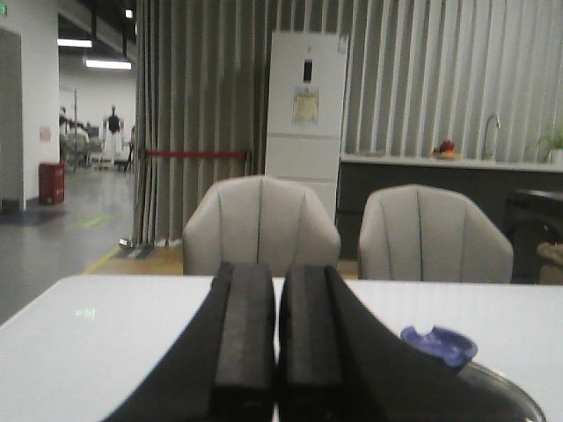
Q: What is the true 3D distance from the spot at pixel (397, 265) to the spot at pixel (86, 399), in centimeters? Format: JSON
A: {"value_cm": 104}
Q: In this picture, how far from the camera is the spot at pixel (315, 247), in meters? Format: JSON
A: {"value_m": 1.29}
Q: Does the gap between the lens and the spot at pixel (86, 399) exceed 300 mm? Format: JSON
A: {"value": true}
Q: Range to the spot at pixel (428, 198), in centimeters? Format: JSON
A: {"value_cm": 140}
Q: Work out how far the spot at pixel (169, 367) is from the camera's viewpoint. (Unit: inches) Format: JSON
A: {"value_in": 3}
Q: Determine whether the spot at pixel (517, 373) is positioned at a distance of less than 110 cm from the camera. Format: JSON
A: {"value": true}
